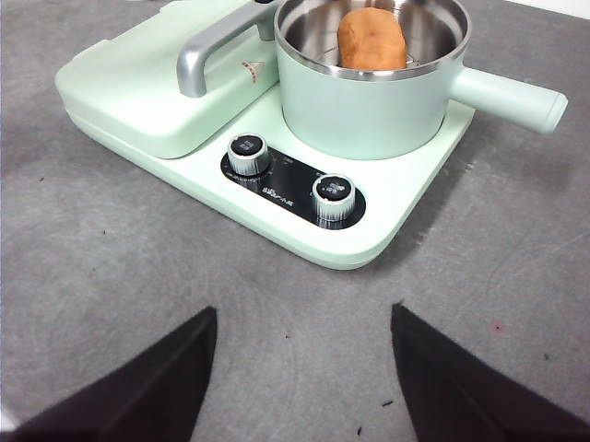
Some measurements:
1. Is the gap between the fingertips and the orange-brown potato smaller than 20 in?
Yep
